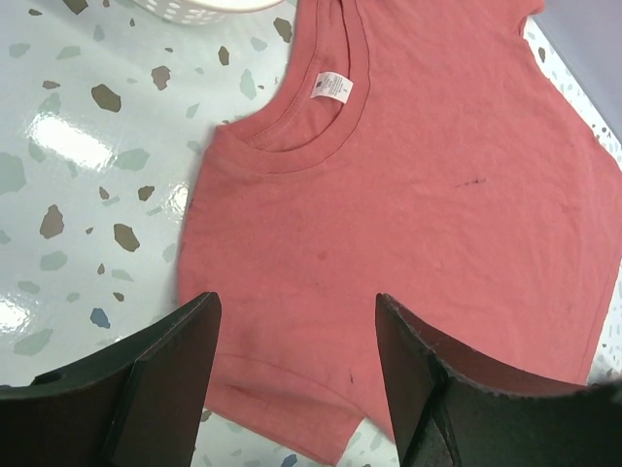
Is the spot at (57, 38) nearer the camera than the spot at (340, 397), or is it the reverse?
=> the spot at (57, 38)
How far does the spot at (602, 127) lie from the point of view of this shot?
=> 22.4 inches
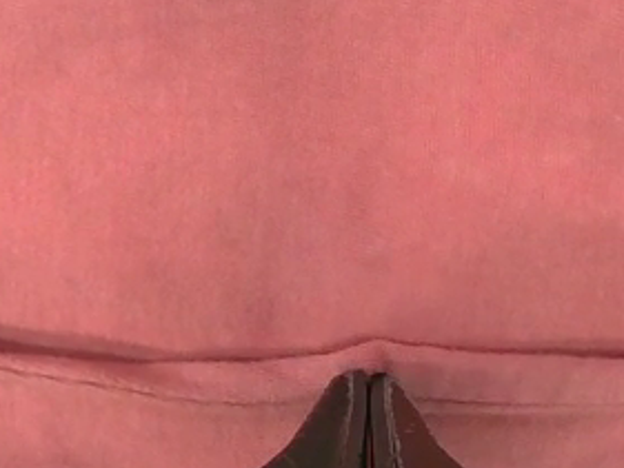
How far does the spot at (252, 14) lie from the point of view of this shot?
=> 5.3 inches
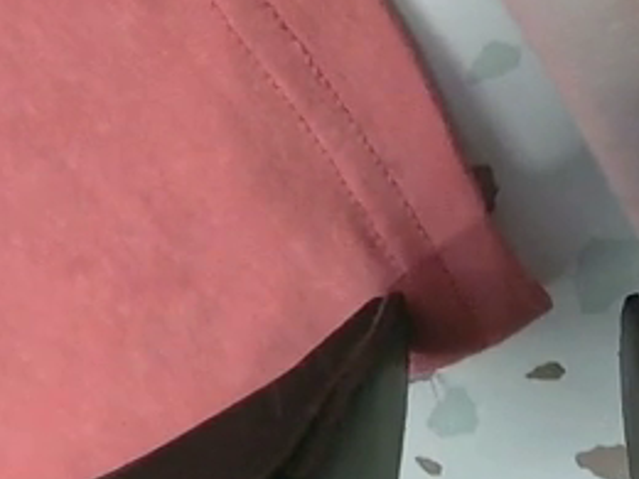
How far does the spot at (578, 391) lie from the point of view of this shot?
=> 6.2 inches
